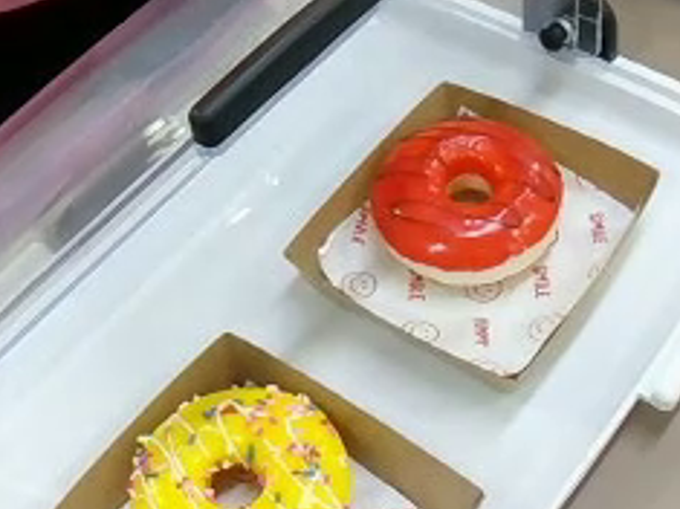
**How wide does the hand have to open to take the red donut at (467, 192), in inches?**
3.6 inches

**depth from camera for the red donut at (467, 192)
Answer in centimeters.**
50.2 centimeters

